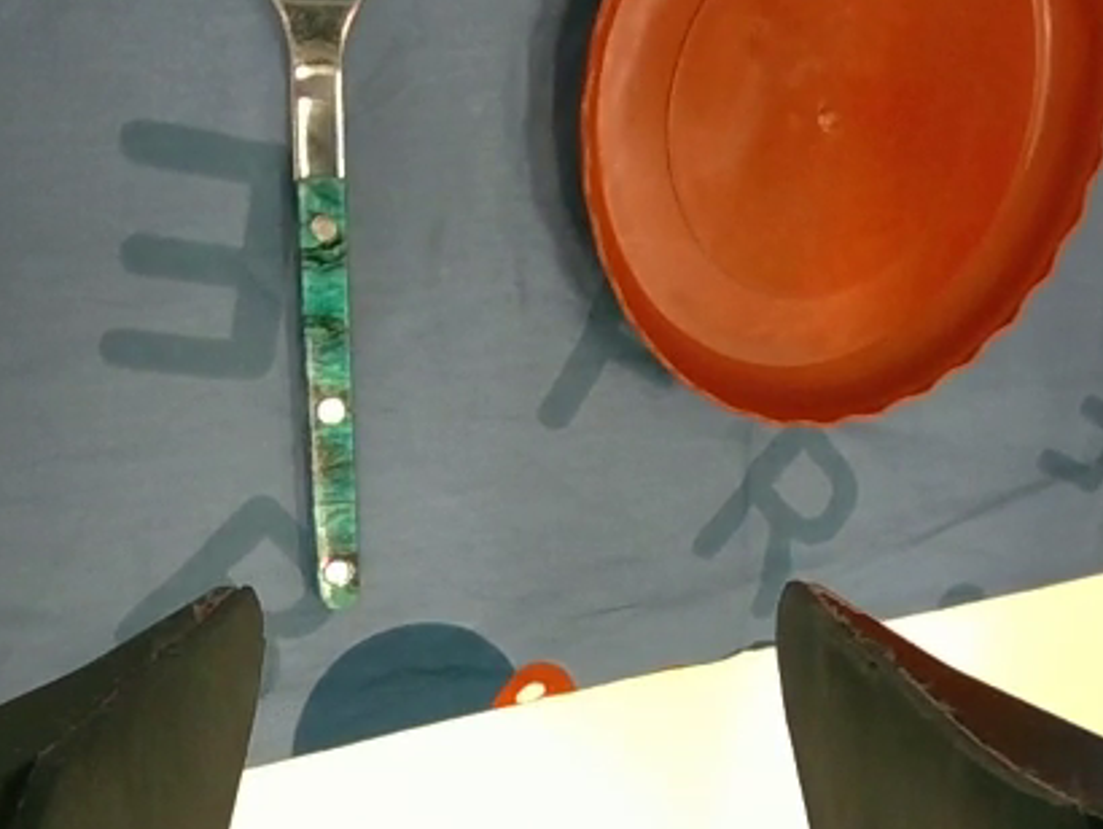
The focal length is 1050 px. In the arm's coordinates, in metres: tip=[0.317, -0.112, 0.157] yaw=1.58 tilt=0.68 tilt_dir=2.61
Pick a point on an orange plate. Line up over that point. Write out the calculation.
Orange plate: at (851, 92)
Going straight down, the gripper lands at: (317, 402)
Offset right in the picture ≈ 0.156 m
Offset up in the picture ≈ 0.077 m
Picture right, in the arm's axes = (cos(yaw), sin(yaw)) = (cos(1.58), sin(1.58)) = (-0.009, 1.000)
Picture up, in the arm's axes = (-sin(yaw), cos(yaw)) = (-1.000, -0.009)
Move = offset right × picture right + offset up × picture up = 0.156 × (-0.009, 1.000) + 0.077 × (-1.000, -0.009) = (-0.078, 0.155) m
Target = tip + move = (0.317, -0.112) + (-0.078, 0.155) = (0.239, 0.043) m
Length of the move = √((-0.078)² + 0.155²) = 0.174 m
Lined up already (within 0.02 m)? 0.174 ≥ 0.02, so no
